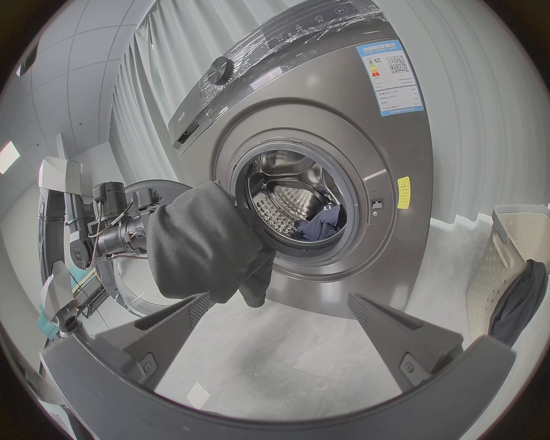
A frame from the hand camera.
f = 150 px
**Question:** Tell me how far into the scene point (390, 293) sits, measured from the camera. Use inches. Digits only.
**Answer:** 12.0

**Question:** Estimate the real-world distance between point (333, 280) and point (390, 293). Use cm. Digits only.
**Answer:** 15.9

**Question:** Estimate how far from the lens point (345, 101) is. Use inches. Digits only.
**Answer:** 6.6

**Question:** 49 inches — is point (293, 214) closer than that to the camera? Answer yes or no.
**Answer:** yes

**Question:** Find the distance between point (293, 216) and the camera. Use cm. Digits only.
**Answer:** 70.5

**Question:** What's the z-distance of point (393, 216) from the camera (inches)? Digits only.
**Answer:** 8.7

